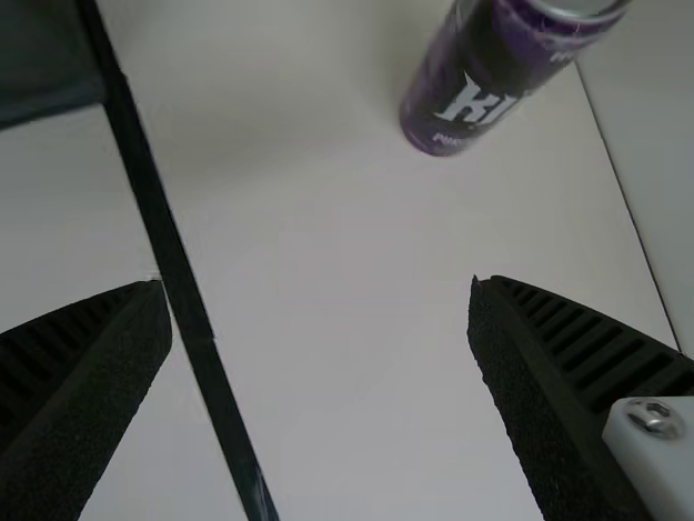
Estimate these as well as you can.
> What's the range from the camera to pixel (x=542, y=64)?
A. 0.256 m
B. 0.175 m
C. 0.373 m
B
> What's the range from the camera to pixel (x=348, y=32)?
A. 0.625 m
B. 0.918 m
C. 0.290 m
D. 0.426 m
C
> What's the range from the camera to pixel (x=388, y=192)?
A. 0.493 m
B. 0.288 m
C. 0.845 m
B
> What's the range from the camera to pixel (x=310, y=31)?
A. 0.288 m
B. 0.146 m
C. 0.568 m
A
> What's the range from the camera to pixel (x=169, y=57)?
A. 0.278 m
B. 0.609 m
A
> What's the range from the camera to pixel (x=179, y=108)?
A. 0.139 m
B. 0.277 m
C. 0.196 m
B
